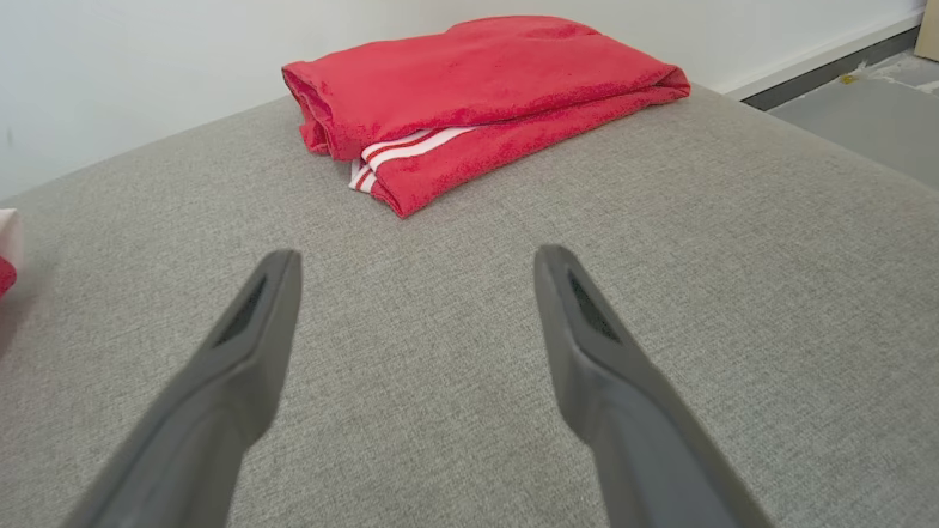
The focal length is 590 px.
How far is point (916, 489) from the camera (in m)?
0.160
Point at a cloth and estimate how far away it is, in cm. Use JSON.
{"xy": [430, 107], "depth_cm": 32.1}
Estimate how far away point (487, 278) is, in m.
0.246
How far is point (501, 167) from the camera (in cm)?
31.0
